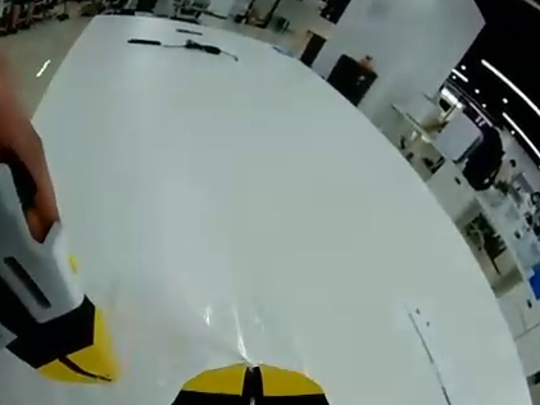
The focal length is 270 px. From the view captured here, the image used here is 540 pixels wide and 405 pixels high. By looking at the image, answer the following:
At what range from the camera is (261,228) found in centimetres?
38.5

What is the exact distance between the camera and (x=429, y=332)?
0.395 meters

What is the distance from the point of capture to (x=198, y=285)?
28.0cm

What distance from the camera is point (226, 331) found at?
0.843 ft

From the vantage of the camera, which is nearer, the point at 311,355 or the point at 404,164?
the point at 311,355

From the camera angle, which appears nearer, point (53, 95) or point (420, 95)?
point (53, 95)

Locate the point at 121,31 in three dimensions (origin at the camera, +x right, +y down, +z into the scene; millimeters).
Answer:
(-545, -682, 769)

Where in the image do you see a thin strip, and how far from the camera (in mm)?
(438, 367), 346 mm

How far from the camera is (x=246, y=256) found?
33.8cm

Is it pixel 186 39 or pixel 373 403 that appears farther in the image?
pixel 186 39

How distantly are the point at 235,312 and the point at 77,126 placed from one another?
15.19 inches

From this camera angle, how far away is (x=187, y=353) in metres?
0.222

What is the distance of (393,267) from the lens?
1.554 feet

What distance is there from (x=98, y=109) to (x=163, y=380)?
1.490 ft

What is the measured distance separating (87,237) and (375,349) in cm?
40.1

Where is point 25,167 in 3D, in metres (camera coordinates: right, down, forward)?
(-0.083, -0.015, 0.064)

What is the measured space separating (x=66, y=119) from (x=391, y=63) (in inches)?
91.09

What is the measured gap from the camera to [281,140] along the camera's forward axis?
0.607 meters

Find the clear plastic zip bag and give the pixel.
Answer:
[237,335]
